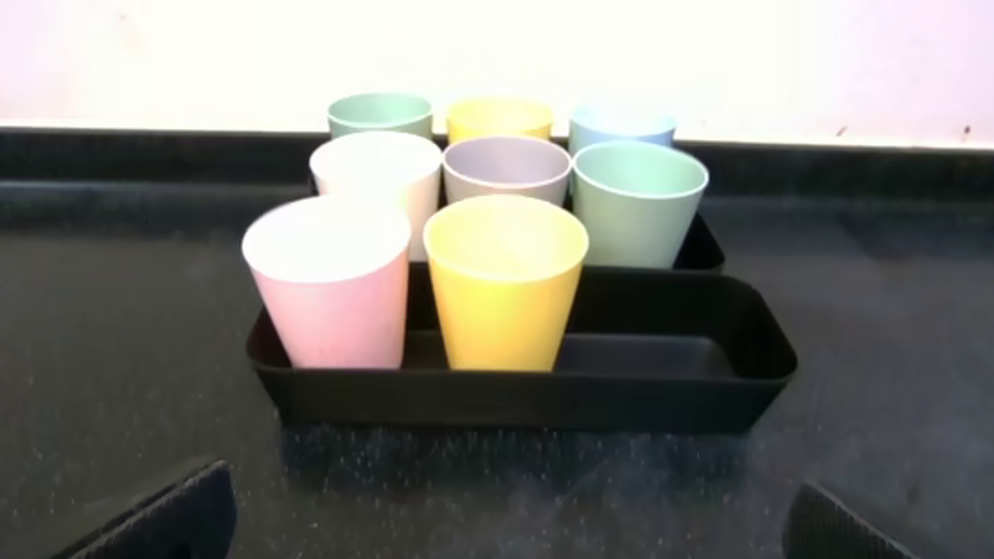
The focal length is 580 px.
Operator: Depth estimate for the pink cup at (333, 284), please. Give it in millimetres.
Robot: 239 millimetres.
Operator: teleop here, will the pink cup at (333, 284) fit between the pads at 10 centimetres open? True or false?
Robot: True.
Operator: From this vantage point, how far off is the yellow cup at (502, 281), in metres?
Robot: 0.238 metres.
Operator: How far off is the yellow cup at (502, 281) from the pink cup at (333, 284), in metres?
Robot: 0.069 metres.
